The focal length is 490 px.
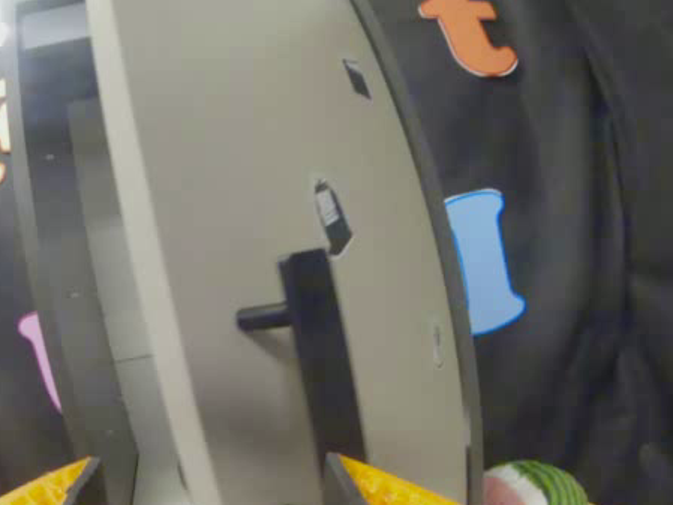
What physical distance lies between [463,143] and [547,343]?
502 mm

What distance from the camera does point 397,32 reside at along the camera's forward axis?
978mm

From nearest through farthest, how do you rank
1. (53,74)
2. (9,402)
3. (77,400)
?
1. (77,400)
2. (53,74)
3. (9,402)

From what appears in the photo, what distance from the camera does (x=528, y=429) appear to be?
0.956 meters

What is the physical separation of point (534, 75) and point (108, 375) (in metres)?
1.072

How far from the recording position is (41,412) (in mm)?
844

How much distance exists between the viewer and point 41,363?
87.3cm

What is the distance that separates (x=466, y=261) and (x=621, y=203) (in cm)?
44.1

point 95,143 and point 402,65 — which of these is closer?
point 95,143

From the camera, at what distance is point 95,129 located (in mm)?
654

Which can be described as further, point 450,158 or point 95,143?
point 450,158

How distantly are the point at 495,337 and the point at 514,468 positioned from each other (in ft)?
1.109

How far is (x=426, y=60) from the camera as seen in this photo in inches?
38.47

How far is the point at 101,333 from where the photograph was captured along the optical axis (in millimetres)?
552

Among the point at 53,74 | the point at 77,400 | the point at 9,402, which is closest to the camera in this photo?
the point at 77,400

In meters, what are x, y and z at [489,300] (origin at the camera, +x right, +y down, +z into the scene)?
(0.308, 0.104, 0.946)

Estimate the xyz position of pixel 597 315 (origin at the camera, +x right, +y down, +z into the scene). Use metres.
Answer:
(0.588, 0.147, 0.975)

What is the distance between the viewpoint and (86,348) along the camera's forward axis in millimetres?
428

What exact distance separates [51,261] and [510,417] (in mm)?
941

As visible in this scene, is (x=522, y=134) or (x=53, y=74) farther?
(x=522, y=134)

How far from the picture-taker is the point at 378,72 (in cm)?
45.3

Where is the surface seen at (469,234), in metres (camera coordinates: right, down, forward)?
(0.266, -0.041, 0.951)

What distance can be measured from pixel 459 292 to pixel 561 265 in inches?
25.23
